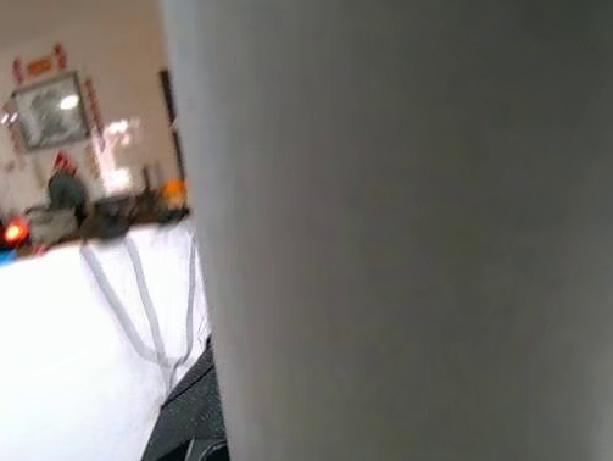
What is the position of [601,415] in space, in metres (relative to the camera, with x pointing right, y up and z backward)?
(0.033, -0.021, -0.053)

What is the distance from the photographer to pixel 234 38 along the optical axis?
0.158 feet

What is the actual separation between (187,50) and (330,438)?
0.04 metres

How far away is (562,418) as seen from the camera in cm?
5.1

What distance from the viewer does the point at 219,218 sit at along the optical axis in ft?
0.18

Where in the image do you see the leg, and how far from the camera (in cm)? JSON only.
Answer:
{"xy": [422, 233], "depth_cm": 4.7}

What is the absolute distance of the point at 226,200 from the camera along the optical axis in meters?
0.05

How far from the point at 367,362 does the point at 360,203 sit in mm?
17

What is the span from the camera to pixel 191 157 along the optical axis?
5.6cm

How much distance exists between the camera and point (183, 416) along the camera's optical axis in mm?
73

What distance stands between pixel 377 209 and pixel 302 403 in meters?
0.02

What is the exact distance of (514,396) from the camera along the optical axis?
0.05 metres

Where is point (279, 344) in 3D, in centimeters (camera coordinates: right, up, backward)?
(-0.3, -1.3, -5.4)

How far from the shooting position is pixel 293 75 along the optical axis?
0.05 m
